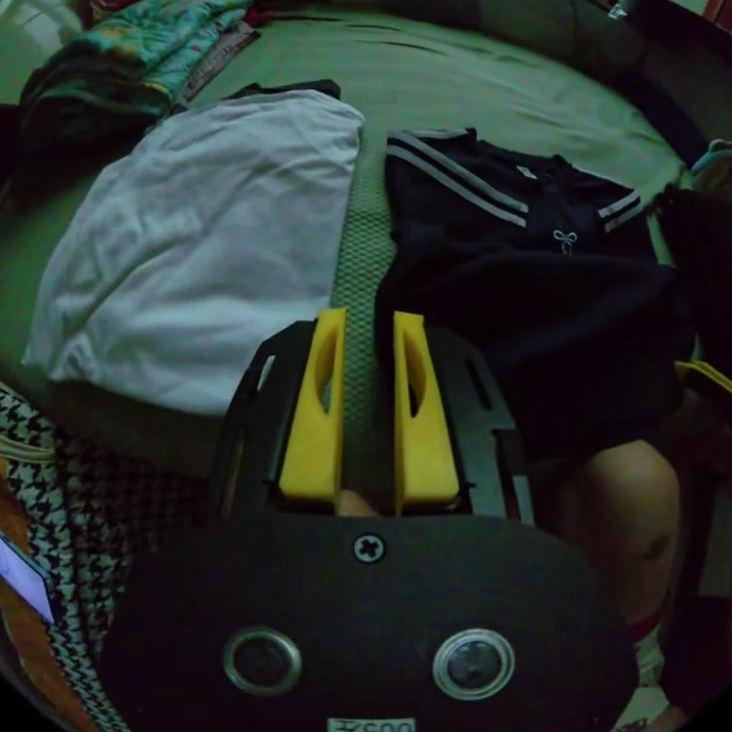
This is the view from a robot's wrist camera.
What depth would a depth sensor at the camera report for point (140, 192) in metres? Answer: 0.255 m.
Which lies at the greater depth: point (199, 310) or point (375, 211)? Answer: Point (375, 211).
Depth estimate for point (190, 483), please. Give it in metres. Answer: 0.561 m.
